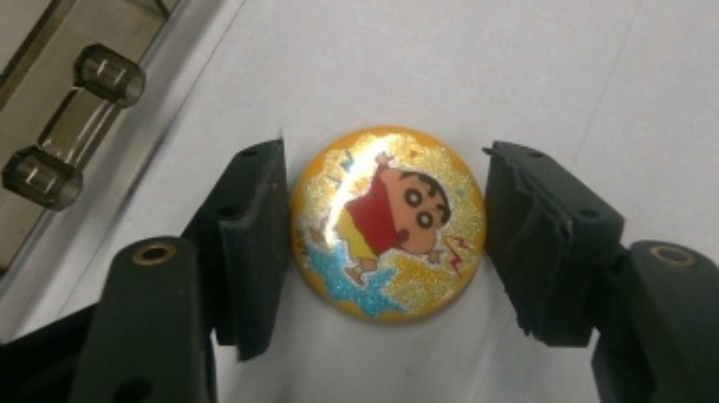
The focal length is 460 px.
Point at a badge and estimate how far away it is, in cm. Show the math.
Position in the image: (389, 223)
Endpoints: (388, 128), (388, 321)
Size in the image = 321 − 128 = 193 px
Real size ≈ 4.3 cm
Depth = focal length × real size / size in the image = 460 × 4.3 / 193 = 10.2 cm
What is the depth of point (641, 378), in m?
0.063
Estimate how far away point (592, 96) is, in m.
0.111
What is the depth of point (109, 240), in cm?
10.3
